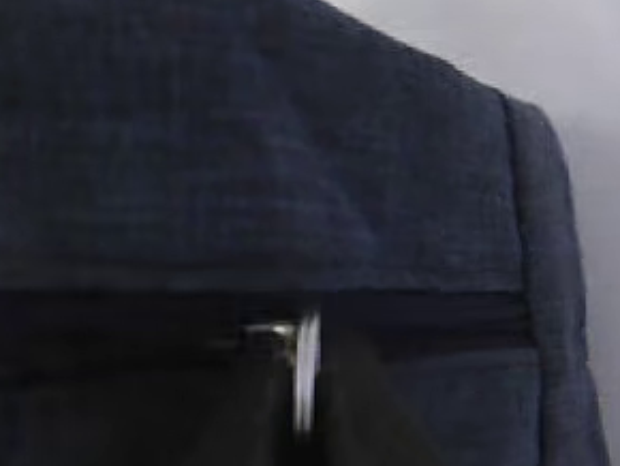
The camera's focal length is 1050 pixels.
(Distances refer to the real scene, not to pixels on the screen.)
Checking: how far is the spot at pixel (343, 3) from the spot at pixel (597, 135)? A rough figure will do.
Roughly 9 cm

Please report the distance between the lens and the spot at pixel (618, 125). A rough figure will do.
Roughly 28 cm

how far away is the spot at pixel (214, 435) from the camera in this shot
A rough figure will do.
Roughly 9 cm

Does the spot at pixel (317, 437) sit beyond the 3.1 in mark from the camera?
Yes

